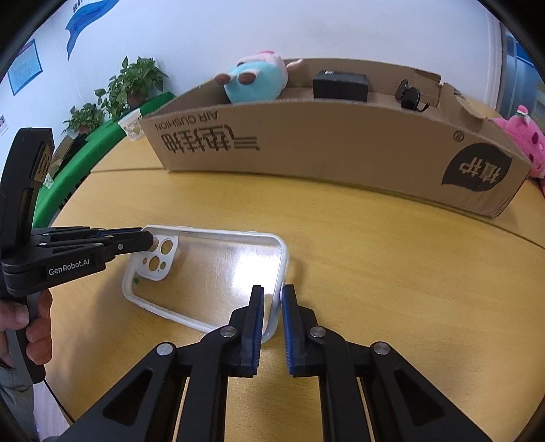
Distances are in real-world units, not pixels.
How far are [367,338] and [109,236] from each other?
0.199 m

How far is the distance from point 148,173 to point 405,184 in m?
0.351

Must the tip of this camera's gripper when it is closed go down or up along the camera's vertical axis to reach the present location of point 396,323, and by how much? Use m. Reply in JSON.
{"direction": "down", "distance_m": 0.023}

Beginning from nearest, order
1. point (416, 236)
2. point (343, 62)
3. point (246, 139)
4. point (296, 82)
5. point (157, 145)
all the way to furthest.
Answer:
point (416, 236)
point (246, 139)
point (157, 145)
point (343, 62)
point (296, 82)

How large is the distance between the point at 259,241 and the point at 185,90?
4.114ft

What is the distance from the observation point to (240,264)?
155 millimetres

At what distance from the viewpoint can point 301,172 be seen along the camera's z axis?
0.195 meters

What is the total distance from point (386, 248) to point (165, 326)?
7.32 inches

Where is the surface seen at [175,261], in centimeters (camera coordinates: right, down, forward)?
(-8.6, 2.4, 17.0)

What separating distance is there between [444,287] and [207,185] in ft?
0.840

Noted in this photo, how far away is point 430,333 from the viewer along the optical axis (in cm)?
10.2

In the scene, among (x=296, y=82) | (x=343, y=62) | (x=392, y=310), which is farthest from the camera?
(x=296, y=82)

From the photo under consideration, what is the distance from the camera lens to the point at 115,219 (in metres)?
0.238

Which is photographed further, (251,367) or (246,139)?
(246,139)

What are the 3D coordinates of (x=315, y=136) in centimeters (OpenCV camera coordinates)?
(3.5, -8.1, 15.5)

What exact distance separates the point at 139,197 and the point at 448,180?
0.366 m

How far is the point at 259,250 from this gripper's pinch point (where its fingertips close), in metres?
0.038

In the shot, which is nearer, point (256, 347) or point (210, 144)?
point (256, 347)

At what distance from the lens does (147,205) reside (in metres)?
0.236

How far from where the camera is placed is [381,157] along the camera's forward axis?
0.482 feet

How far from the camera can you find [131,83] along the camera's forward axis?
0.713 m

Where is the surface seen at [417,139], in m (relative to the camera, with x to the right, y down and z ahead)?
(0.109, -0.072, 0.117)

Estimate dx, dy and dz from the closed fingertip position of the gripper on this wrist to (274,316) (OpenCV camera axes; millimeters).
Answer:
(0, 14, -7)

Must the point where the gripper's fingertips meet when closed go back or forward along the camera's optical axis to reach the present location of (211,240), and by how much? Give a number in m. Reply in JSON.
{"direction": "forward", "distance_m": 0.043}

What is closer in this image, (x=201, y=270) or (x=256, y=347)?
(x=256, y=347)

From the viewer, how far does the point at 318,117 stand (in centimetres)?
13.9

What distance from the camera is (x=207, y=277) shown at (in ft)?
0.512
